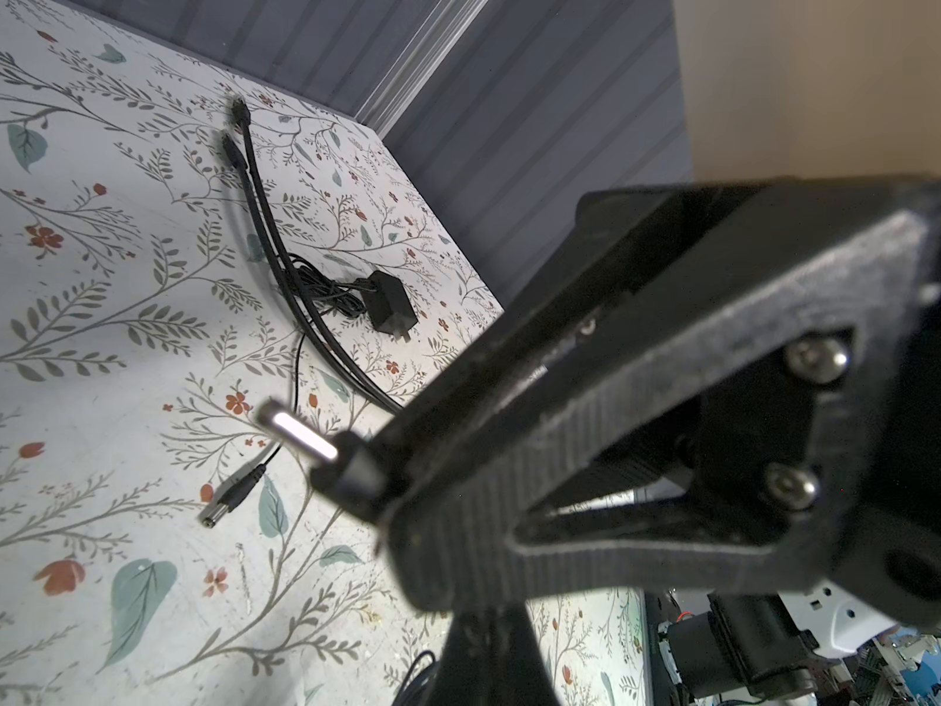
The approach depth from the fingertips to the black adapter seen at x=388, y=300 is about 0.274 m.
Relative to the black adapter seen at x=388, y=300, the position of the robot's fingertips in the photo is lower.
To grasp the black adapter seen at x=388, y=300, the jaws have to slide left.
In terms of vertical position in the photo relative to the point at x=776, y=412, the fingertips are further down.
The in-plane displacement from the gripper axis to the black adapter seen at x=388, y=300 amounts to 0.085 m to the left and 0.031 m down.
